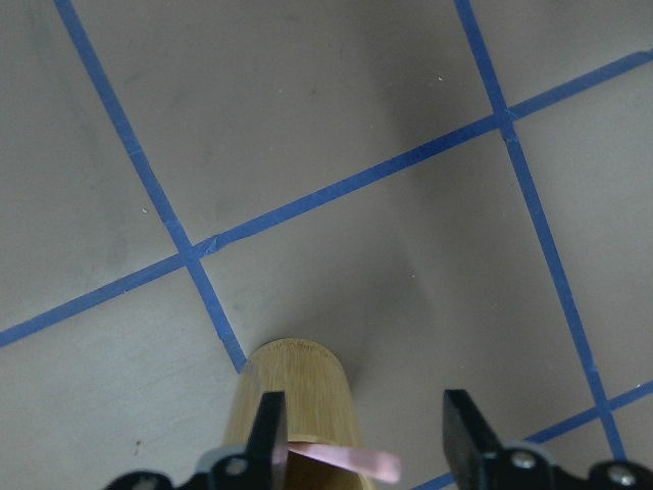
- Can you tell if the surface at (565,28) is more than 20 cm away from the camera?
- yes
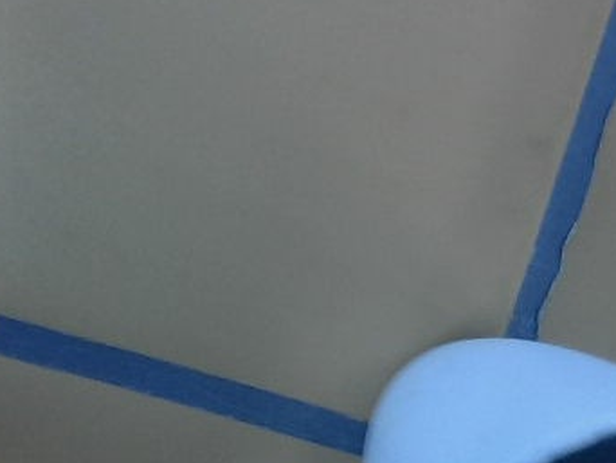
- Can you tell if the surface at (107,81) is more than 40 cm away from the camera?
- no
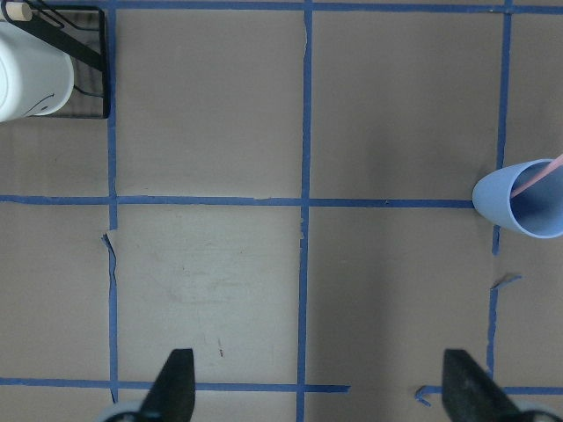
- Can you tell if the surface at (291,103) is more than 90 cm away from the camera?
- no
